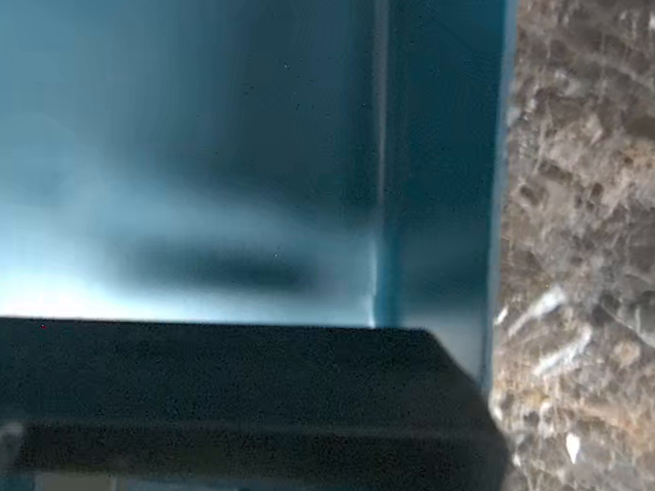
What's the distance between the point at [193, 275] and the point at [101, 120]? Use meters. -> 0.046 m
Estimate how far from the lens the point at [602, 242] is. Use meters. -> 0.261 m
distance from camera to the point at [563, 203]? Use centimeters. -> 25.7 cm
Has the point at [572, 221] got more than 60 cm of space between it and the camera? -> Nope
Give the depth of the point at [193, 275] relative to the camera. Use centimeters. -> 17.3 cm
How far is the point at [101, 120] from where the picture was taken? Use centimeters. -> 15.9 cm
